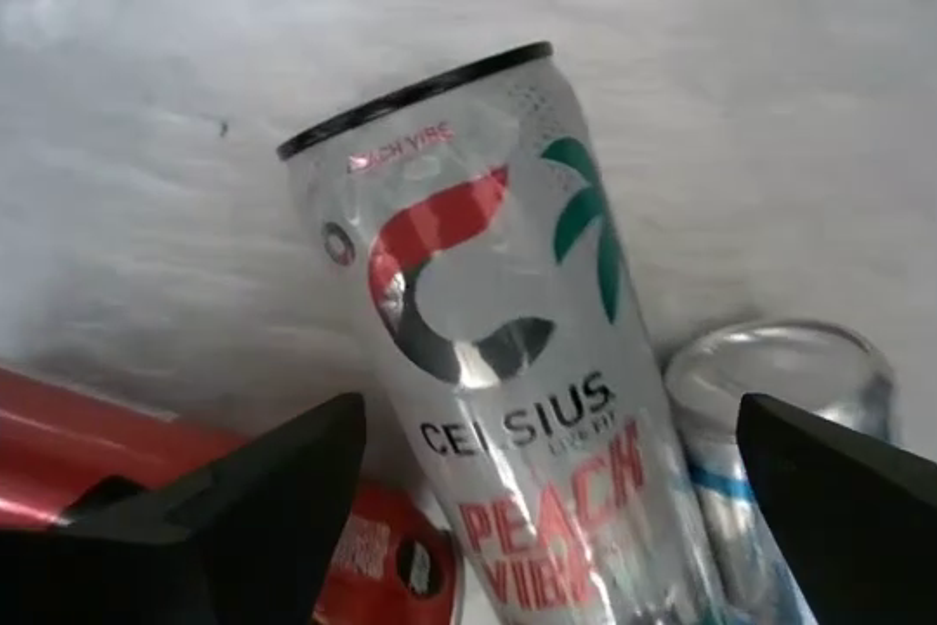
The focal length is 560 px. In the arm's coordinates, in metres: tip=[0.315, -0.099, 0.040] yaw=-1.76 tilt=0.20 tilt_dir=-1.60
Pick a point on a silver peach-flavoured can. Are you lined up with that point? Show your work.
Silver peach-flavoured can: pixel (500, 349)
Where the gripper would land: (547, 415)
Gap right in the picture ≈ -0.012 m
Gap up in the picture ≈ 0.020 m
Picture right, in the arm's axes = (cos(yaw), sin(yaw)) = (cos(-1.76), sin(-1.76)) = (-0.188, -0.982)
Picture up, in the arm's axes = (-sin(yaw), cos(yaw)) = (0.982, -0.188)
Move = gap right × picture right + gap up × picture up = -0.012 × (-0.188, -0.982) + 0.020 × (0.982, -0.188) = (0.022, 0.008) m
Goal = tip + move = (0.315, -0.099) + (0.022, 0.008) = (0.337, -0.091) m
Distance to move = √(0.022² + 0.008²) = 0.023 m
Lined up (within 0.02 m)? 0.023 ≥ 0.02, so no
